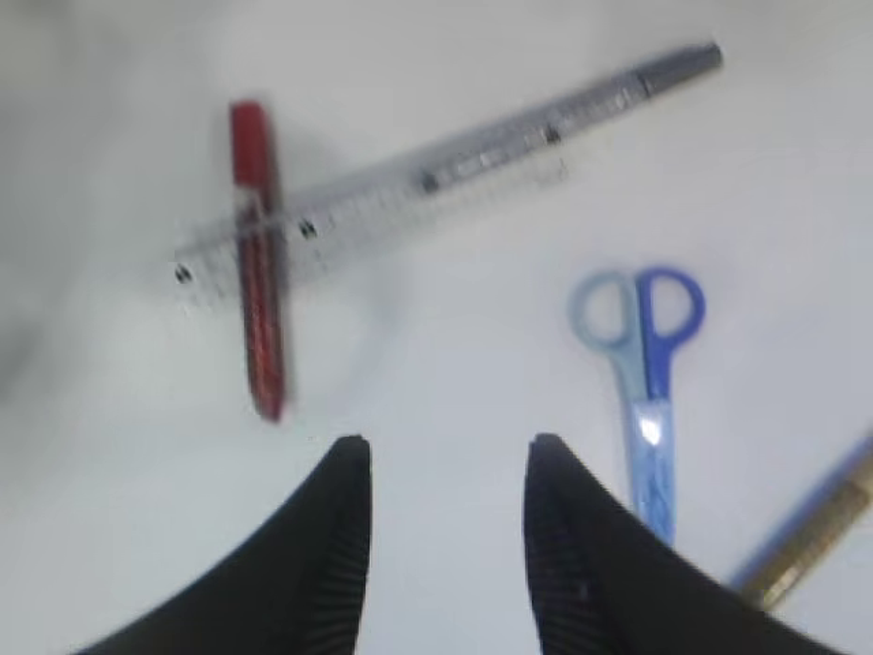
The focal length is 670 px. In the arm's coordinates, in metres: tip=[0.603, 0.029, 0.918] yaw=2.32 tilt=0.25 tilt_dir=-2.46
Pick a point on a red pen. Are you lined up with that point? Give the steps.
Red pen: at (259, 246)
Where the gripper would land: (438, 340)
Error right in the picture ≈ -0.070 m
Error up in the picture ≈ 0.038 m
Picture right, in the arm's axes = (cos(yaw), sin(yaw)) = (cos(2.32), sin(2.32)) = (-0.681, 0.732)
Picture up, in the arm's axes = (-sin(yaw), cos(yaw)) = (-0.732, -0.681)
Move = error right · picture right + error up · picture up = -0.070 · (-0.681, 0.732) + 0.038 · (-0.732, -0.681) = (0.020, -0.077) m
New position = tip + move = (0.603, 0.029) + (0.020, -0.077) = (0.623, -0.048) m
Length of the move = √(0.020² + (-0.077)²) = 0.080 m
Lined up (within 0.02 m)? 0.080 ≥ 0.02, so no
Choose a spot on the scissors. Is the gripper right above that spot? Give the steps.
Scissors: at (641, 354)
Where the gripper would land: (438, 340)
Error right in the picture ≈ 0.082 m
Error up in the picture ≈ -0.006 m
Picture right, in the arm's axes = (cos(yaw), sin(yaw)) = (cos(2.32), sin(2.32)) = (-0.681, 0.732)
Picture up, in the arm's axes = (-sin(yaw), cos(yaw)) = (-0.732, -0.681)
Move = error right · picture right + error up · picture up = 0.082 · (-0.681, 0.732) + (-0.006) · (-0.732, -0.681) = (-0.051, 0.064) m
New position = tip + move = (0.603, 0.029) + (-0.051, 0.064) = (0.552, 0.093) m
Length of the move = √((-0.051)² + 0.064²) = 0.082 m
Lined up (within 0.02 m)? 0.082 ≥ 0.02, so no
